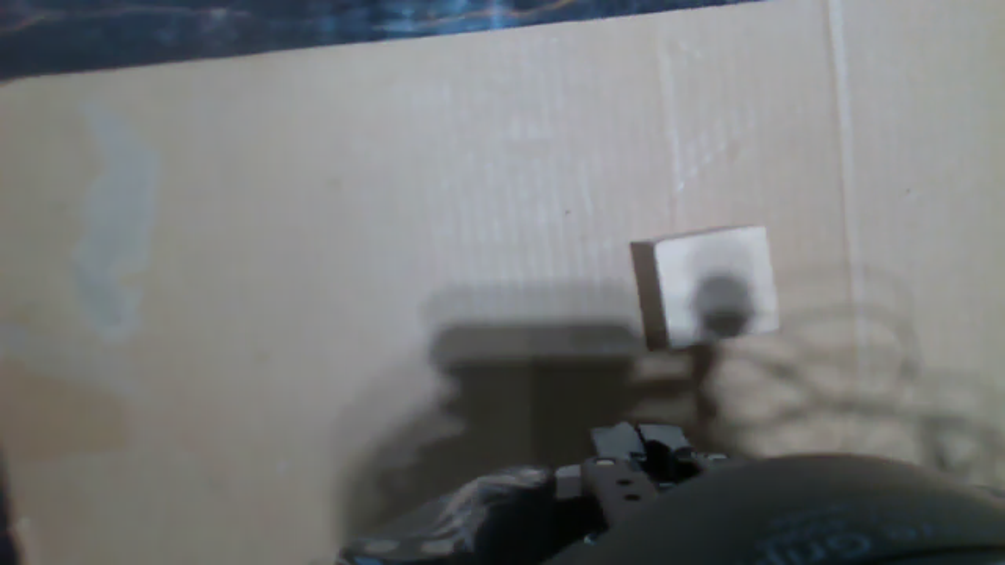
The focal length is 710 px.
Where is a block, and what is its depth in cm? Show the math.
Location: (702, 272)
Edge pixels: (639, 298), (774, 276)
Size in the image = sqrt((774 - 639)^2 + (298 - 276)^2) = 137 px
Actual size ≈ 6.4 cm
Distance = focal length * actual size / size in the image = 710 * 6.4 / 137 = 33.2 cm
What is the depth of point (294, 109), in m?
0.346
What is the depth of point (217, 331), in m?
0.354
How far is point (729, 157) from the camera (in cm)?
35.8
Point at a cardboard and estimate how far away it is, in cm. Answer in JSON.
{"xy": [288, 214], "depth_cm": 35.0}
